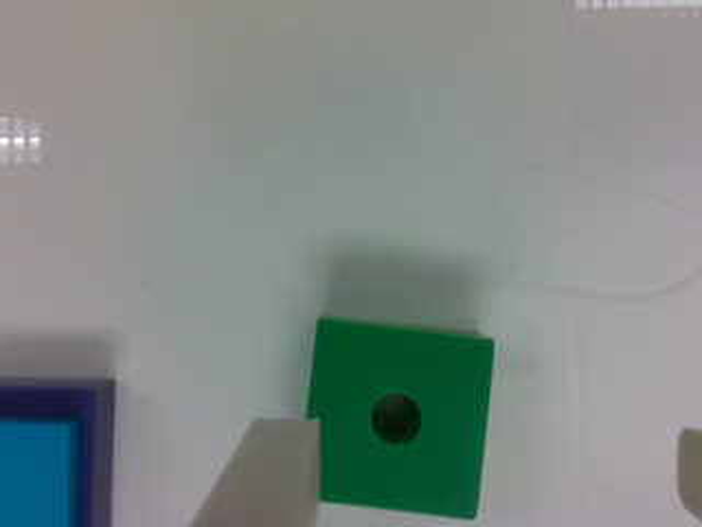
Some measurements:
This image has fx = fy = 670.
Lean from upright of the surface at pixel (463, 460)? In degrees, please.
88
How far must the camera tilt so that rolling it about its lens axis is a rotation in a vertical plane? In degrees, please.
89
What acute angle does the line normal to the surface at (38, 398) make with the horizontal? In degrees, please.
72
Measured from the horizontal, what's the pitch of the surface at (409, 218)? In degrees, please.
0
